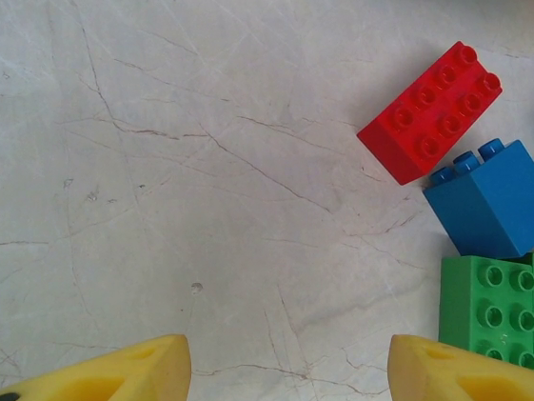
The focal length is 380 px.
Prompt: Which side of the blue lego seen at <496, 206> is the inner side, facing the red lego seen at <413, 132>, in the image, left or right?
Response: Left

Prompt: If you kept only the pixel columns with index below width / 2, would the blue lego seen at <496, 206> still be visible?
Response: No

